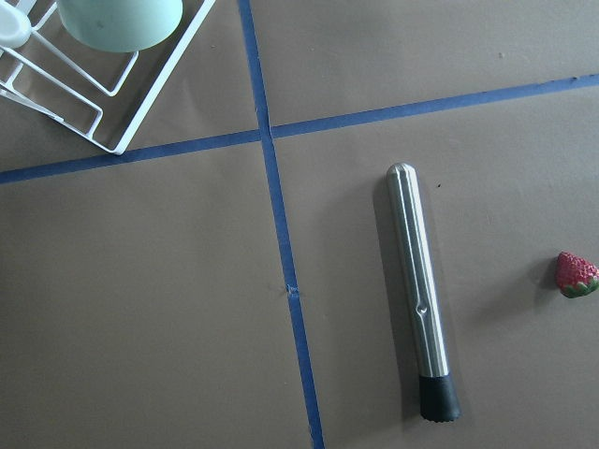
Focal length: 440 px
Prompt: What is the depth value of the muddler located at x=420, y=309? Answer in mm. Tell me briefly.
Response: It's 348 millimeters away.

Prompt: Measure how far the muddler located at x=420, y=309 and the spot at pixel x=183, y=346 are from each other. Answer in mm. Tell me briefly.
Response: About 197 millimeters, straight-line.

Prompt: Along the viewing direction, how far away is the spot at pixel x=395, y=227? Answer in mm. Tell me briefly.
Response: That's 360 millimeters.

